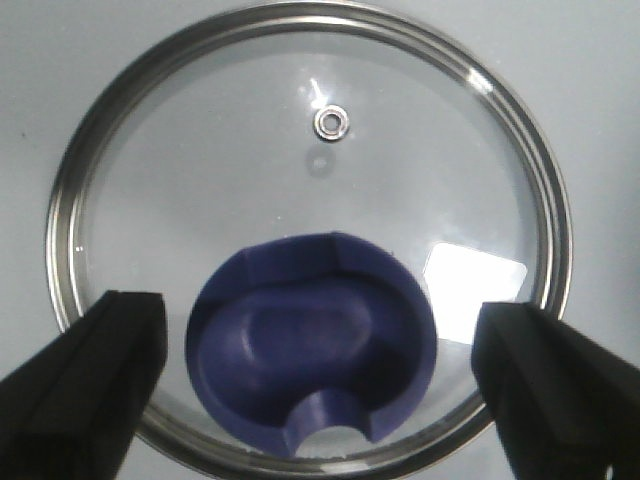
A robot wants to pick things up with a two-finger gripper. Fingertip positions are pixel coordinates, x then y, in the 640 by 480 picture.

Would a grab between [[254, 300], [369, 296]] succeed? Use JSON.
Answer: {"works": false, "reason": "too_narrow"}

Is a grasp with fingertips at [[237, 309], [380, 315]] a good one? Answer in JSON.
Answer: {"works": false, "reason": "too_narrow"}

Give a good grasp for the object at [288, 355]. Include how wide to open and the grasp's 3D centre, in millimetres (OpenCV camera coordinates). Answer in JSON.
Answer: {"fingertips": [[171, 303], [450, 294]], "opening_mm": 83, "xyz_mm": [-3, 24, 147]}

